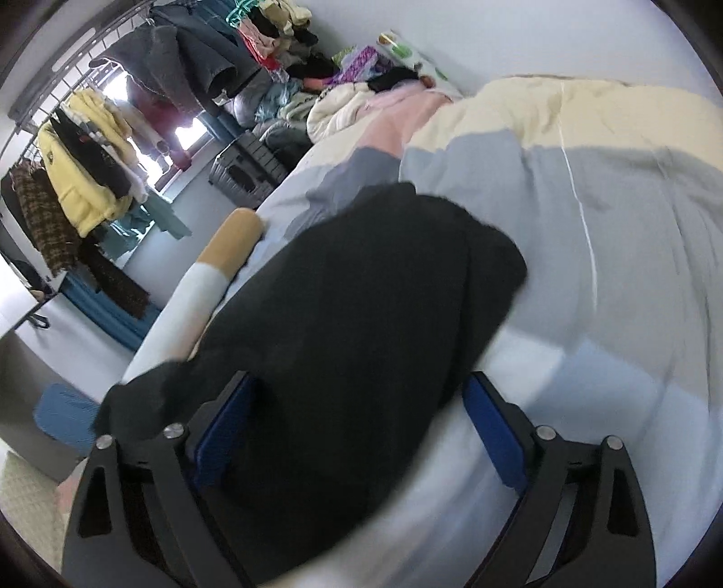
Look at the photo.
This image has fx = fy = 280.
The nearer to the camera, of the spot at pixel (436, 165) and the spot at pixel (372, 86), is the spot at pixel (436, 165).
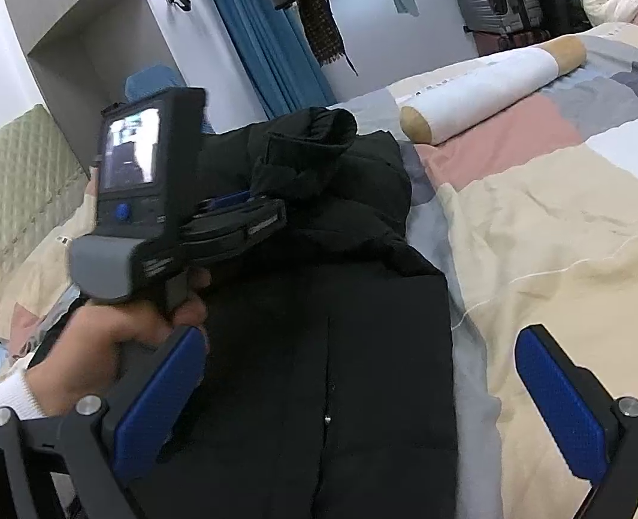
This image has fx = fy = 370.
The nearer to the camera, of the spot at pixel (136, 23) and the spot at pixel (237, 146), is the spot at pixel (237, 146).
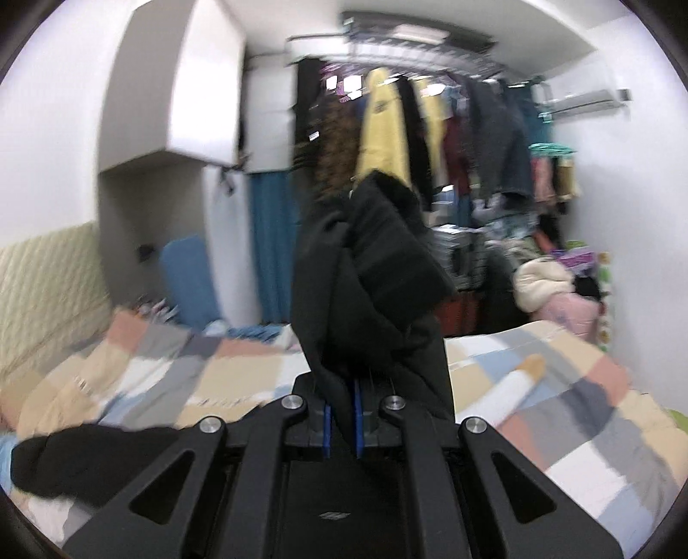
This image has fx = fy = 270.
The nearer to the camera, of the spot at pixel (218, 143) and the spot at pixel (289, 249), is the spot at pixel (218, 143).
